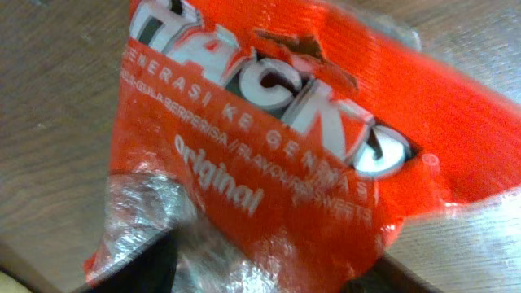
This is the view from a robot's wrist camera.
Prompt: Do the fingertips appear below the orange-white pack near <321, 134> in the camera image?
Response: yes

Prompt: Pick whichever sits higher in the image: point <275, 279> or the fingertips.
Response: the fingertips

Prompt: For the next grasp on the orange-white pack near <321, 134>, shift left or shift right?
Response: right

